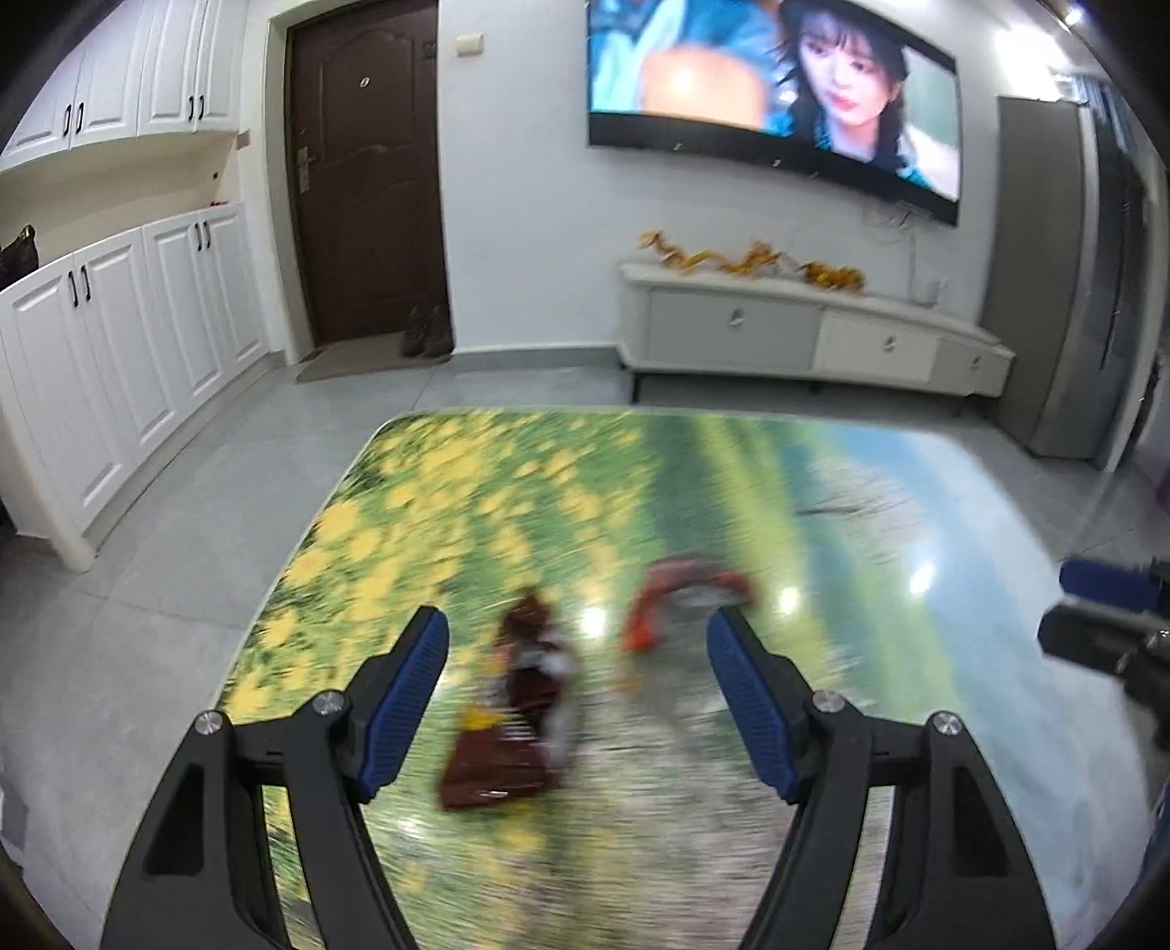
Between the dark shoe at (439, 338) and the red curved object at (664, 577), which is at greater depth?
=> It's the dark shoe.
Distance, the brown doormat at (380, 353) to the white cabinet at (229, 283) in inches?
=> roughly 35 in
